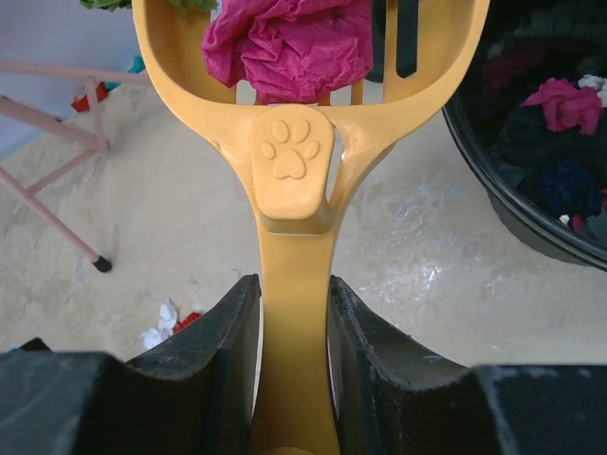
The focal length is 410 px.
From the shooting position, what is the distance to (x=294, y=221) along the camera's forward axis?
98 millimetres

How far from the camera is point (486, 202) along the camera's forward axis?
42.9 cm

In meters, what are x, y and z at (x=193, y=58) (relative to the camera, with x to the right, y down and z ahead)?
(-0.035, -0.054, 0.130)

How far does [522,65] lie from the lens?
14.13 inches

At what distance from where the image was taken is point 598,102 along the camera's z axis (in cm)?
37.1

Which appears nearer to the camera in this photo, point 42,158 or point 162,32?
point 162,32

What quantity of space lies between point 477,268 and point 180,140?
0.436 meters

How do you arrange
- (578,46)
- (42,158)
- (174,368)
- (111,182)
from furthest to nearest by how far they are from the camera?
(42,158) > (111,182) > (578,46) > (174,368)

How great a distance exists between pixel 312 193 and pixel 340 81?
1.99 inches

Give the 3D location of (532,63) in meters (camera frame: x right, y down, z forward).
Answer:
(0.201, -0.145, 0.364)

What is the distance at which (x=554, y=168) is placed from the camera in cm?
38.0

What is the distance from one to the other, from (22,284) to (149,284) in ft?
0.950

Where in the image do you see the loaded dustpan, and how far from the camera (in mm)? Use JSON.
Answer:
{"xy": [295, 161], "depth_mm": 95}

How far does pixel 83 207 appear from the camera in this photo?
666 mm

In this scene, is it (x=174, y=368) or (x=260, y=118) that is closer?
(x=174, y=368)

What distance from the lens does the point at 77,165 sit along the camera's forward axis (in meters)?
0.671

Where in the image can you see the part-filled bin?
(552, 237)

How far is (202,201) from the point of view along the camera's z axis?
1.881 ft

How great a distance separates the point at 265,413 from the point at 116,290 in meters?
0.571
